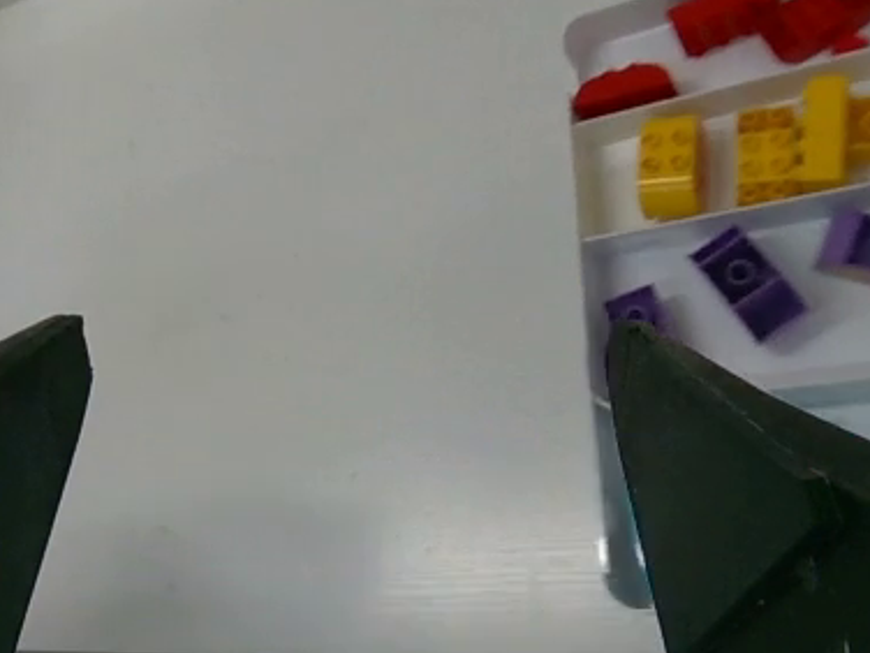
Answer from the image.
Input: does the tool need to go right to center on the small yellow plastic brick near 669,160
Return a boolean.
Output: True
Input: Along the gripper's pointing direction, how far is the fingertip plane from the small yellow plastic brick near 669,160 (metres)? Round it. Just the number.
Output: 0.28
